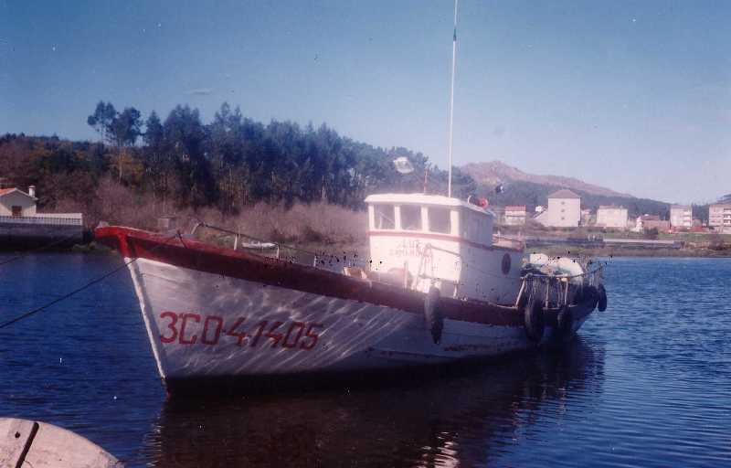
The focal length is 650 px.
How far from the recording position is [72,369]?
508 inches

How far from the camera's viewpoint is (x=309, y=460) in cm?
862

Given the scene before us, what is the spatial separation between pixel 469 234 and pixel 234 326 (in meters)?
5.86

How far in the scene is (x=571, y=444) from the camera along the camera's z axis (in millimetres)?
9688

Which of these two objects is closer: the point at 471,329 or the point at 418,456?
the point at 418,456

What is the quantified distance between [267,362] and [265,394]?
0.71 m

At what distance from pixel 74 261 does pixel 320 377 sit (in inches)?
1349

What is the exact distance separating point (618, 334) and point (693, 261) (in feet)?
198

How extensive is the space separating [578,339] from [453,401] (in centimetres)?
1012

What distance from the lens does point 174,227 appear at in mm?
10062

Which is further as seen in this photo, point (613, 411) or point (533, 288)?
point (533, 288)

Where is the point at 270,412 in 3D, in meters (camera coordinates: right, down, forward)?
(-1.54, 2.88, 10.41)

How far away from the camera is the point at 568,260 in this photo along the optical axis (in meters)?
23.2

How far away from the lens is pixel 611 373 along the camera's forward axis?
1534 centimetres

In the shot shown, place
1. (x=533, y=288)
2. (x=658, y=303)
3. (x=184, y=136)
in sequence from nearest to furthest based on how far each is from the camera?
(x=533, y=288) < (x=658, y=303) < (x=184, y=136)

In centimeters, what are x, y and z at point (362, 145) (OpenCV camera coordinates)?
(-33, -900, 6600)

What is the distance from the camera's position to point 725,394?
43.5 ft

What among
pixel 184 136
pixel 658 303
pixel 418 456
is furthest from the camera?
pixel 184 136

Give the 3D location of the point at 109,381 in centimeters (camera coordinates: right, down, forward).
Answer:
(-482, 277, 1216)

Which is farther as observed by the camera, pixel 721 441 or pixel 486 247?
pixel 486 247

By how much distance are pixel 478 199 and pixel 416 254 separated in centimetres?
222

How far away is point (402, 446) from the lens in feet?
30.3

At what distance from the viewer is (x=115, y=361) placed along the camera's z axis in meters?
13.9
